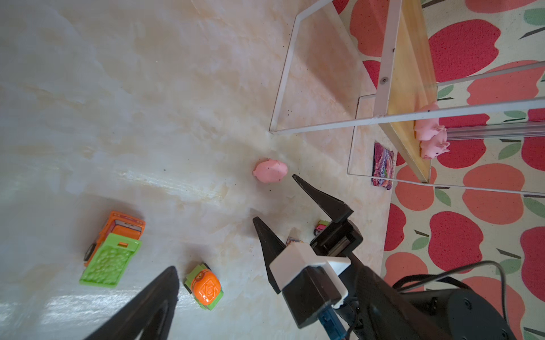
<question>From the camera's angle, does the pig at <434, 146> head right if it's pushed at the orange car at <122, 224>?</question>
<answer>no</answer>
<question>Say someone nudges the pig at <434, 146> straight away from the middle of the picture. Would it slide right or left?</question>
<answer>right</answer>
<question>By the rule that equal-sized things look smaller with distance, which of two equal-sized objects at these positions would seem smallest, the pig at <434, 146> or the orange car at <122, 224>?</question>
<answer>the pig</answer>
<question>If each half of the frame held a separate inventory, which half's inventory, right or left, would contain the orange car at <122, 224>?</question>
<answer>left</answer>
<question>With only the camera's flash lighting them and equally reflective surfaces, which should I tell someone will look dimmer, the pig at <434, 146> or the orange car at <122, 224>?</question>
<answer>the pig</answer>
